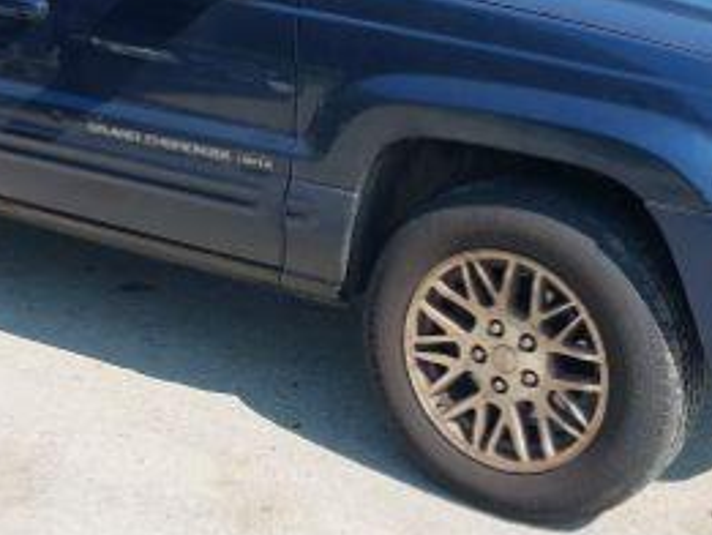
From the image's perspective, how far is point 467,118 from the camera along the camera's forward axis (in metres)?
3.51

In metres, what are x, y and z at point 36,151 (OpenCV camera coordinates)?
(-0.96, -0.35, 4.31)

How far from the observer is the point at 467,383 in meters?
3.76

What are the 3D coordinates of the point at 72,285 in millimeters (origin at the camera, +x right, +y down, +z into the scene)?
(-1038, 65, 5262)

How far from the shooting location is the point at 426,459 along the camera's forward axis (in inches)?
150

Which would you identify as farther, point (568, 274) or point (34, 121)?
point (34, 121)

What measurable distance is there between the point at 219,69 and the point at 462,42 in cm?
73

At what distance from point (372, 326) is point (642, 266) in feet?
2.50

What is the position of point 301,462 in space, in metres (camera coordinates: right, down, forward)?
(-0.15, 0.53, 3.98)

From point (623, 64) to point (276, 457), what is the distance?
57.2 inches

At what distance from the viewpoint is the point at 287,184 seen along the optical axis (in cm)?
383

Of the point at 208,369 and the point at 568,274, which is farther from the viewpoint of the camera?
the point at 208,369

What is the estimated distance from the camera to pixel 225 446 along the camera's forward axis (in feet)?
13.3

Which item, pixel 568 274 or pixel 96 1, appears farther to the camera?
pixel 96 1

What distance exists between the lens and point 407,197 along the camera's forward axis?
152 inches

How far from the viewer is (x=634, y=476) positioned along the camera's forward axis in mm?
3543

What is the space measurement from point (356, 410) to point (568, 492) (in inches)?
35.0

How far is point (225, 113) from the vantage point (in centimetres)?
391

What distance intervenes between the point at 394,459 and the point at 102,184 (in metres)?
1.15

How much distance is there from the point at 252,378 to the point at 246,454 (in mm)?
537

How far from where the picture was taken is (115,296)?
5.17 meters
